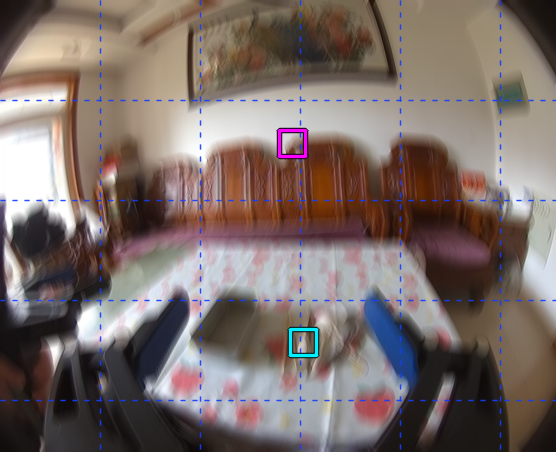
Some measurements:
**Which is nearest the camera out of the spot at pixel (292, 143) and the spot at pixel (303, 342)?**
spot at pixel (303, 342)

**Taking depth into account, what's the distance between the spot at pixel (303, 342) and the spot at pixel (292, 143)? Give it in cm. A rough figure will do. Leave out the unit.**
143

